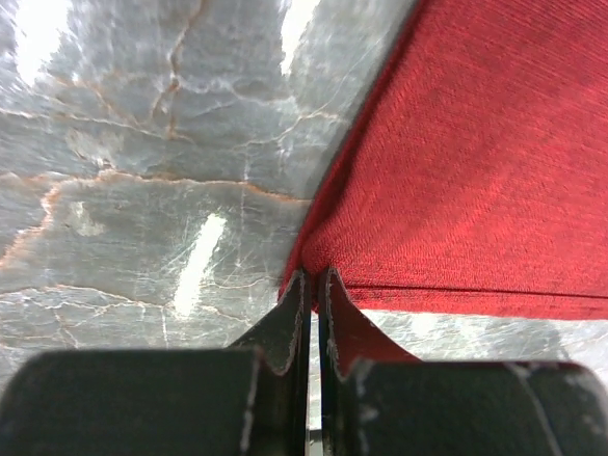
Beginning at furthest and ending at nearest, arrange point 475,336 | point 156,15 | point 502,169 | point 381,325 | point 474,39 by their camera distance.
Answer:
point 475,336, point 381,325, point 502,169, point 474,39, point 156,15

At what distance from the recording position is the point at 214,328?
0.17 metres

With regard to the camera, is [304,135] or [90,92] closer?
[90,92]

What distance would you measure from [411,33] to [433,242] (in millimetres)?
81

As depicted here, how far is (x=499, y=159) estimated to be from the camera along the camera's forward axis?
0.446 feet

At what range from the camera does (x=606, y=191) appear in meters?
0.16

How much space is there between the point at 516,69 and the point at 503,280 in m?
0.11

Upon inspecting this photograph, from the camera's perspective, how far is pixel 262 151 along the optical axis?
113 millimetres

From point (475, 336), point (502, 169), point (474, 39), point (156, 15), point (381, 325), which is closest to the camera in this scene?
point (156, 15)

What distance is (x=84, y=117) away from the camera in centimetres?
9.6

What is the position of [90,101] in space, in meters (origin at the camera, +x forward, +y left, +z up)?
(0.094, 0.048, 0.029)

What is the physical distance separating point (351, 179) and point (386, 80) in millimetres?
32

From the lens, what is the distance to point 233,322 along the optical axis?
0.17 meters

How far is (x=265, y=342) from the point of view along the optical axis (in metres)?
0.08

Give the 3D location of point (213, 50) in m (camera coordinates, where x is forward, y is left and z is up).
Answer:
(0.092, 0.020, 0.040)

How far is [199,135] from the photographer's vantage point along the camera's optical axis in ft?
0.35

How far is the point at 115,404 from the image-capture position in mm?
32

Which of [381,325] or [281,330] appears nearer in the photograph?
[281,330]

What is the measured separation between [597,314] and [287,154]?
0.786 feet

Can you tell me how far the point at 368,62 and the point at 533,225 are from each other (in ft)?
0.36

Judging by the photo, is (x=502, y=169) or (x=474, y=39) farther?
(x=502, y=169)

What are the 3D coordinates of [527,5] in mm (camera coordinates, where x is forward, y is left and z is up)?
(102, -58, 58)

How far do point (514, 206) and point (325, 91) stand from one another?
3.71 inches
